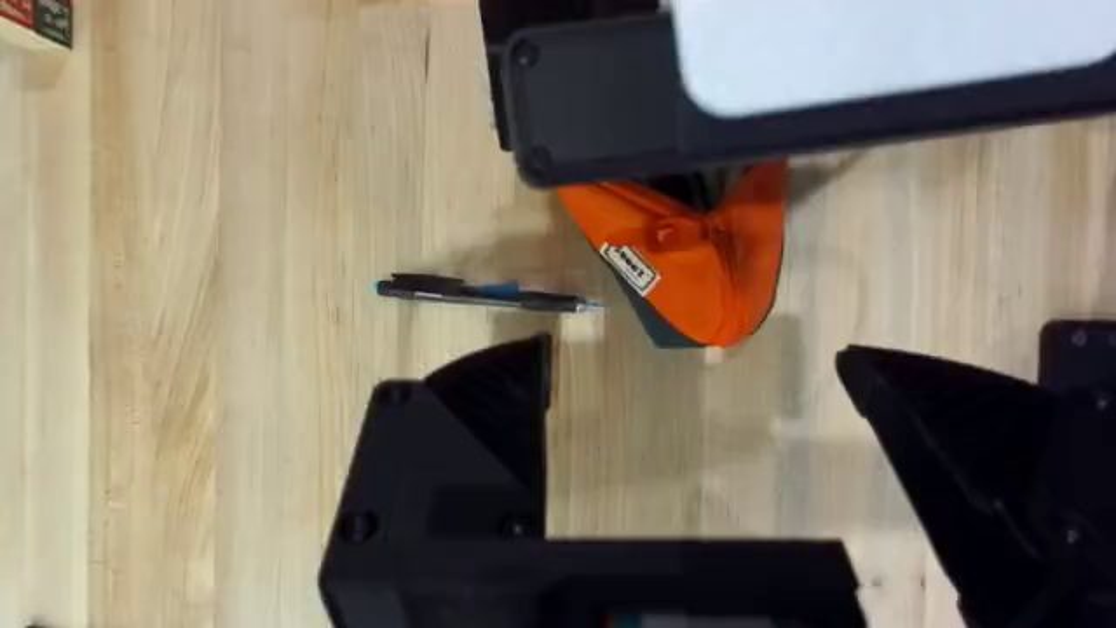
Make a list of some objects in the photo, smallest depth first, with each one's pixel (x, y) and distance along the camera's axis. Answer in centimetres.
orange cap: [714, 276]; 32.1 cm
black pen: [408, 286]; 40.2 cm

